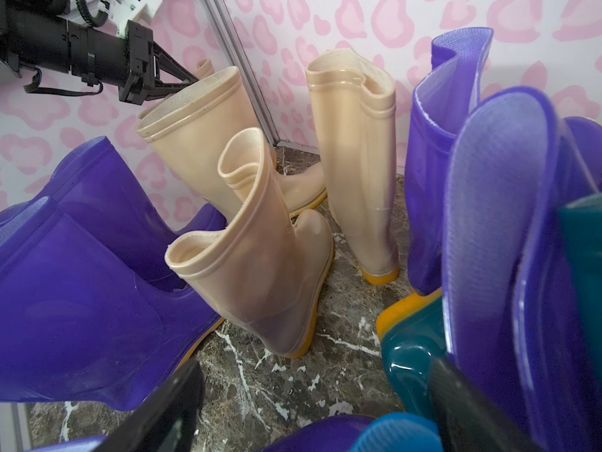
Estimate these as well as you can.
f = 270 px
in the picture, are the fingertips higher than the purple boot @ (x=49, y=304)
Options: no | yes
no
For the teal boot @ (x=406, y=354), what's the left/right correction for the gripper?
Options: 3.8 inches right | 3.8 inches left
3.8 inches right
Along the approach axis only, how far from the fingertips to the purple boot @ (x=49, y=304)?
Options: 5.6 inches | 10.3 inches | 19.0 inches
5.6 inches
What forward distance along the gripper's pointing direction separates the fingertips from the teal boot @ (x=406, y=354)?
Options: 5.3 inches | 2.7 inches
5.3 inches
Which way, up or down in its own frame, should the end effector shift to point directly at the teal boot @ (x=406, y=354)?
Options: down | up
down
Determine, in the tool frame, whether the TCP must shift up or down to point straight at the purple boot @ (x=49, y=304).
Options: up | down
down
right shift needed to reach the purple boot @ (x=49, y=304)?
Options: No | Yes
No
